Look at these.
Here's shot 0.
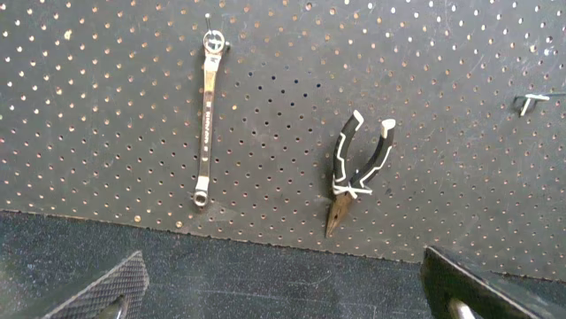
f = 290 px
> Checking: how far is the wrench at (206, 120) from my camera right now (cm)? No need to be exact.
roughly 31 cm
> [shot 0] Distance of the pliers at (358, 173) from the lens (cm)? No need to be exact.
roughly 33 cm
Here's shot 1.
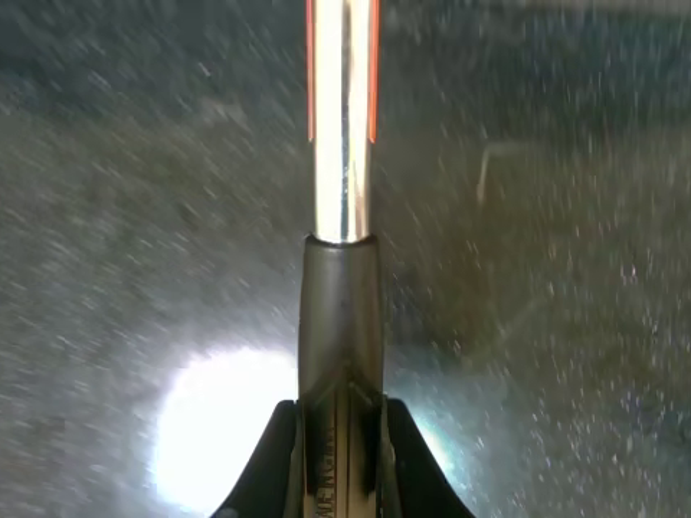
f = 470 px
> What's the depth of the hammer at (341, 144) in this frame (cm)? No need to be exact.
roughly 7 cm
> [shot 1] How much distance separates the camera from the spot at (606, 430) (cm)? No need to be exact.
roughly 20 cm
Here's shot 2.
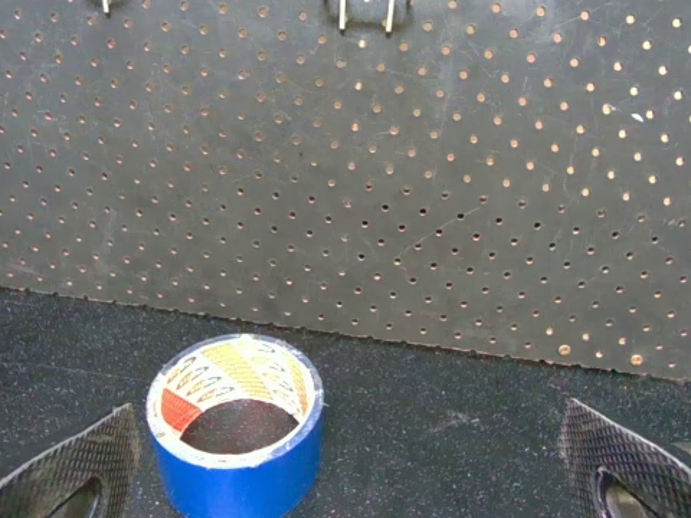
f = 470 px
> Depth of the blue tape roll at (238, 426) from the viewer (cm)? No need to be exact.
roughly 29 cm
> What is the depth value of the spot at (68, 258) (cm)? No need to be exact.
roughly 38 cm
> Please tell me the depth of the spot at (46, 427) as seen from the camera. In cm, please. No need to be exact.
roughly 28 cm
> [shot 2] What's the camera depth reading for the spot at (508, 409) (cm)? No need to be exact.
roughly 31 cm
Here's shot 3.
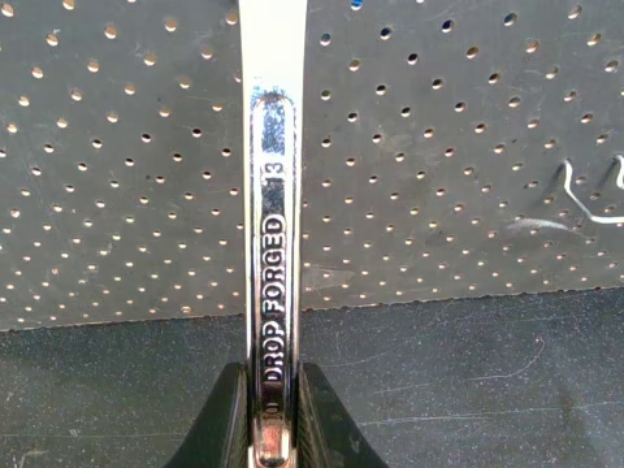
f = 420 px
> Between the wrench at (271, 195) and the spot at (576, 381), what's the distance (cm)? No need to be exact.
roughly 30 cm
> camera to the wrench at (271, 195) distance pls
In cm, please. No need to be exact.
roughly 8 cm
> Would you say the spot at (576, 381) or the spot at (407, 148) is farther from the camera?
the spot at (576, 381)
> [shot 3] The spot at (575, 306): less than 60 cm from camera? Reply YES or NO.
YES
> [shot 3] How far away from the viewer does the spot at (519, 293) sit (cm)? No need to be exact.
roughly 33 cm
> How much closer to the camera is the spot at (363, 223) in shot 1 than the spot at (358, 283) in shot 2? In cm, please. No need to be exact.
27 cm
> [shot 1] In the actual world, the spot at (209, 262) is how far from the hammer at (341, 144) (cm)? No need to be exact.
roughly 17 cm
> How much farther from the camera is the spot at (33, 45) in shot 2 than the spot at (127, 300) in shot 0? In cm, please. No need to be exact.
23 cm
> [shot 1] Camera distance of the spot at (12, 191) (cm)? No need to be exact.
roughly 24 cm
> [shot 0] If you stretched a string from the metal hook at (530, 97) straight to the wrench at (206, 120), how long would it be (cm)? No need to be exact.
roughly 37 cm
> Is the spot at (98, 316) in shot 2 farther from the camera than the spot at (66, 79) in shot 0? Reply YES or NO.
YES
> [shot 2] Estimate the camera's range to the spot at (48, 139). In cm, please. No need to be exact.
roughly 34 cm
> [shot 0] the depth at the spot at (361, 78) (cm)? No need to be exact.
roughly 32 cm
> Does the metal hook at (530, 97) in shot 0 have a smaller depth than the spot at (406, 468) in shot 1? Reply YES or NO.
NO
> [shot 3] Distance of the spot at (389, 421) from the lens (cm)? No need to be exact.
roughly 27 cm
